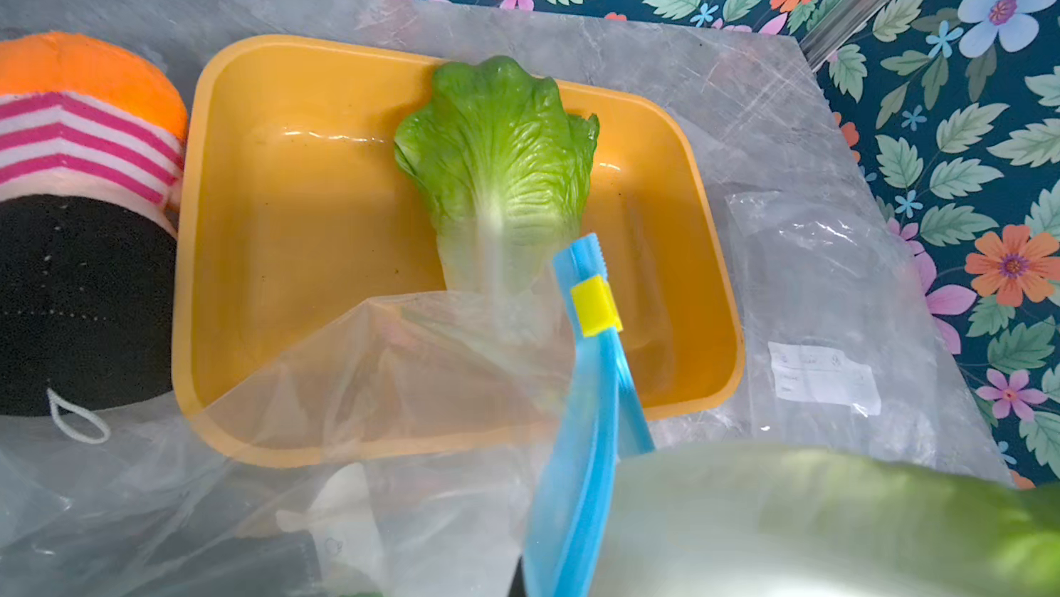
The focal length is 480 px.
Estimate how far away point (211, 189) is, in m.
0.271
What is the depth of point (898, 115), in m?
0.621
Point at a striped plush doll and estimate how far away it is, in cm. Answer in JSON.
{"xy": [32, 301], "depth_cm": 19.8}
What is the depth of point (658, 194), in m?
0.430
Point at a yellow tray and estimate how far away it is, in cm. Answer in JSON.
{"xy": [307, 233], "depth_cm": 33.3}
